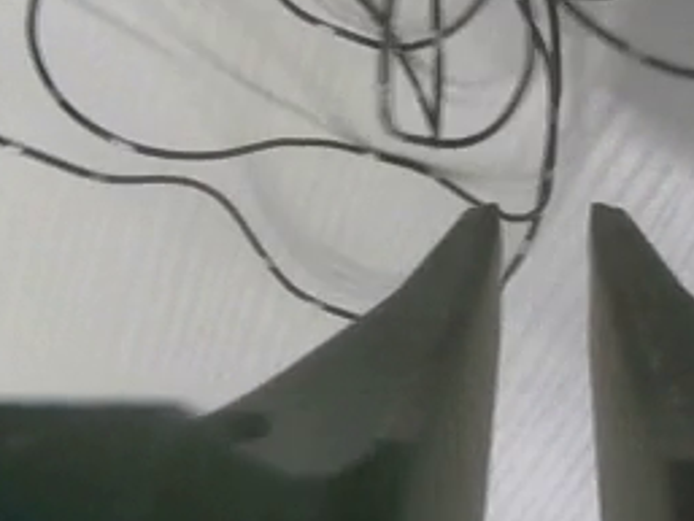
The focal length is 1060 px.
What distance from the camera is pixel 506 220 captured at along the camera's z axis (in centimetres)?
19.5

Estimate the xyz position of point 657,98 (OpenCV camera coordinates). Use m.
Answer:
(0.053, -0.027, 0.172)

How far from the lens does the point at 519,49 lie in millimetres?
180

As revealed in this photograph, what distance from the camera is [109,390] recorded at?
259mm

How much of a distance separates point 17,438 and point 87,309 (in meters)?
0.218

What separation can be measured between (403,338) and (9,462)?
0.212ft

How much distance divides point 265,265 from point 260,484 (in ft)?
0.596

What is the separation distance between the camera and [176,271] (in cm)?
23.5

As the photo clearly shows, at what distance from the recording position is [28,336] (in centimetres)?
26.2

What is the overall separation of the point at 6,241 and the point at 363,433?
19.2 cm

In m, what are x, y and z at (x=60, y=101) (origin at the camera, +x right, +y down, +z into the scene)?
(-0.058, -0.034, 0.229)

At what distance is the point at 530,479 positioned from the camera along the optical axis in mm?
218

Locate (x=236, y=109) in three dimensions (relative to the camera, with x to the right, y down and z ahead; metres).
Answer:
(-0.021, -0.030, 0.211)

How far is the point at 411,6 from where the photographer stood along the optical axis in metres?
0.186

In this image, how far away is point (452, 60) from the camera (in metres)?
0.187

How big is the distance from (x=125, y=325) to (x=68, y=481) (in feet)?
0.708

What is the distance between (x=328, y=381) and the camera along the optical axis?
90 mm
